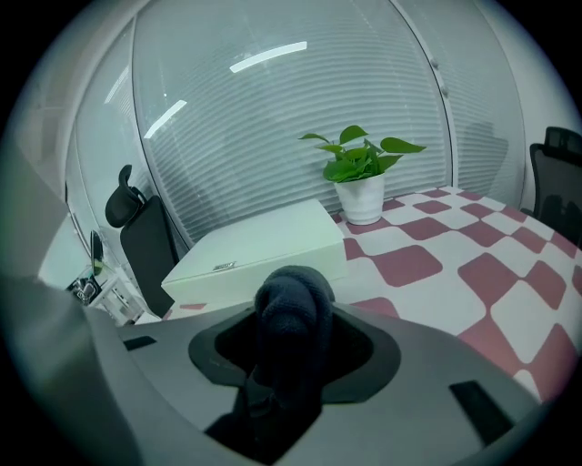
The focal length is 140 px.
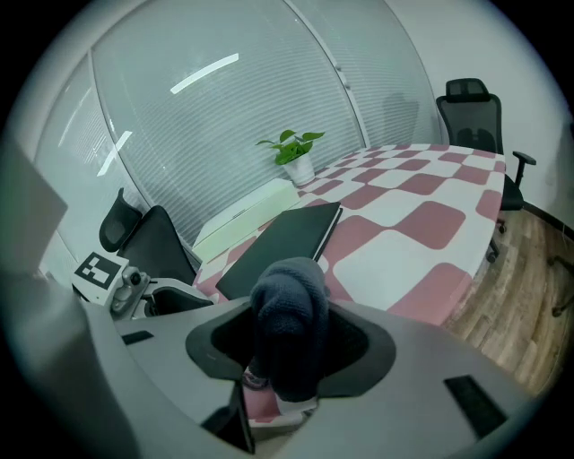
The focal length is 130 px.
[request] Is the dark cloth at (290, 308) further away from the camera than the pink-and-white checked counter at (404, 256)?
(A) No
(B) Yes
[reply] A
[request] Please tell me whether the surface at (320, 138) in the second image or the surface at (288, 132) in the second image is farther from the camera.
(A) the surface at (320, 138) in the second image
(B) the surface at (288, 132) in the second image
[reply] A
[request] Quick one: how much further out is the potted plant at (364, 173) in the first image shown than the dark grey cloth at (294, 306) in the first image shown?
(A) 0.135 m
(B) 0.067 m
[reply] A
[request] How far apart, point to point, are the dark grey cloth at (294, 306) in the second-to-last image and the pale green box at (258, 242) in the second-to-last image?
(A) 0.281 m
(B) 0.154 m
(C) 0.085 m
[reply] B
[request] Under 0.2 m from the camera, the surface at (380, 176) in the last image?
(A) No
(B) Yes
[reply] A
